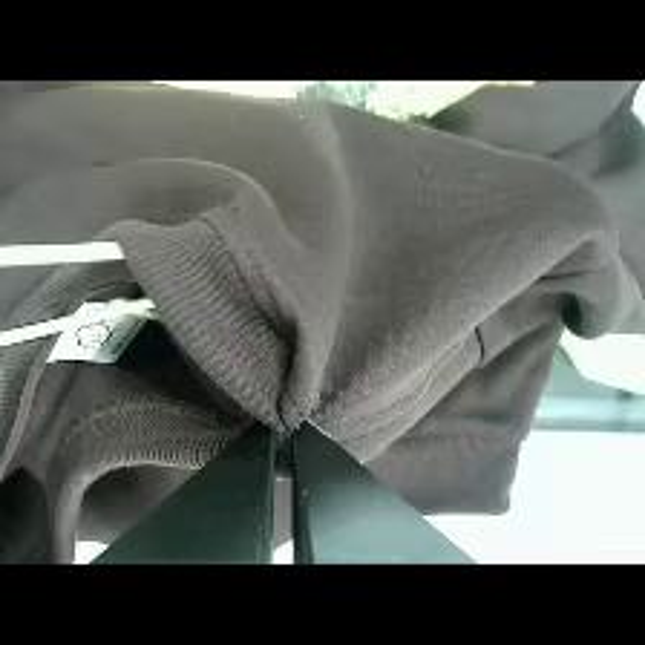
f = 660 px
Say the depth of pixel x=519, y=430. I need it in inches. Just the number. 16.4
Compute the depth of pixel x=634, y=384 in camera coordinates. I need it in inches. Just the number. 16.5
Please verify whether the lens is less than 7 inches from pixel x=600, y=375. No.
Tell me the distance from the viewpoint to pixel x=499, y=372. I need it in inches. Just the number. 16.4
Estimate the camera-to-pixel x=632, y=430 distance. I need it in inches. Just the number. 17.3
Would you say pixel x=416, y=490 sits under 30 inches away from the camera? Yes.
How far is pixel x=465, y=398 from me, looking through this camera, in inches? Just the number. 16.4
